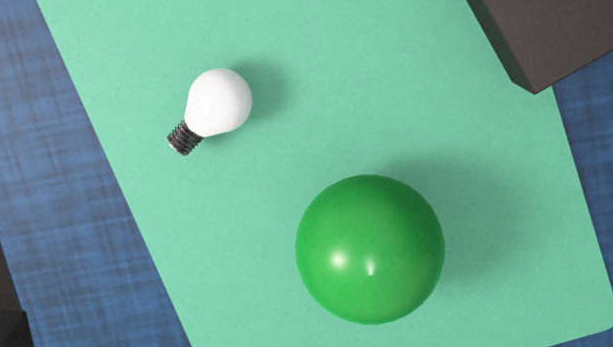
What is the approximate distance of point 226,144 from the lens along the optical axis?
34.1cm

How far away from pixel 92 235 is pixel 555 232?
241mm

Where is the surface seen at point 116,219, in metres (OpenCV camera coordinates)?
(-0.101, 0.025, 0.360)

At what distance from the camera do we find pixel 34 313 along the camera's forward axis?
1.239 ft

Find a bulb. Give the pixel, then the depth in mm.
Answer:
[212,109], 306 mm

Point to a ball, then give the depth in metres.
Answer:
(370, 249), 0.280 metres

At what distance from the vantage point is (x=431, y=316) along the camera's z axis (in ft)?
1.174

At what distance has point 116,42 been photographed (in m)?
0.332

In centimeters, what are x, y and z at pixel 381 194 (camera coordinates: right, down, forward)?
(3.2, 0.9, 29.1)

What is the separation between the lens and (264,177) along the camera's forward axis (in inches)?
13.57

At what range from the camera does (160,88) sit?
1.103 ft

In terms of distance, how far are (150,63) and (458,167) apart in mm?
161

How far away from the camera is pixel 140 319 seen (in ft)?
1.227

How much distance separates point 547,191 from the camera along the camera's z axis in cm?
33.6
